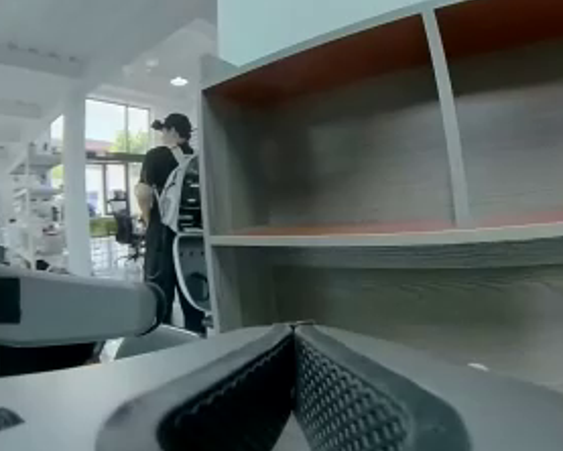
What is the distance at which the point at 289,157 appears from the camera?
18.52 inches

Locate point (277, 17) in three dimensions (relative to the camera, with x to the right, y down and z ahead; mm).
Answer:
(-10, -357, 453)

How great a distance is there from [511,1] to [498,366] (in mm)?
423

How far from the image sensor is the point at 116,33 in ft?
8.575

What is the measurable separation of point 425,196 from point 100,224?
14.703 ft

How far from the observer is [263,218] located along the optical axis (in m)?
0.488

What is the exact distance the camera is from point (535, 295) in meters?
0.301

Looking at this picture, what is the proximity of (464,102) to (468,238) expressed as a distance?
197 mm

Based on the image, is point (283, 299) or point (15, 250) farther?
point (15, 250)

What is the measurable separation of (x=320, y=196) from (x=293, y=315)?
0.658ft

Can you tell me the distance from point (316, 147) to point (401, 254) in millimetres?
196

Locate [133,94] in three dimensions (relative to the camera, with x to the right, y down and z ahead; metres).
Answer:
(-2.033, -1.707, 3.675)

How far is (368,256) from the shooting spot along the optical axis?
406 millimetres

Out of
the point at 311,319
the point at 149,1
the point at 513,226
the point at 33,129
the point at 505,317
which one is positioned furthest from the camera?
the point at 33,129

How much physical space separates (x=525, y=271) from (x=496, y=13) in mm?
289

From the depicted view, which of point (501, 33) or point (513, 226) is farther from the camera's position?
point (501, 33)

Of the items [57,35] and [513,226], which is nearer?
[513,226]

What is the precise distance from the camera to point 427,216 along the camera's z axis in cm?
36.7

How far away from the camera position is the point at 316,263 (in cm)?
45.6

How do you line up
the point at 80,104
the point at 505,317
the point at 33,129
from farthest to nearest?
the point at 33,129 → the point at 80,104 → the point at 505,317

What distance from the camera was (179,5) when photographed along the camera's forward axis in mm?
2113

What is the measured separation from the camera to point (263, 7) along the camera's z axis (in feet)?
1.531

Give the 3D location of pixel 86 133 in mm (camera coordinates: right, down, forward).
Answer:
(-2543, -1114, 3487)
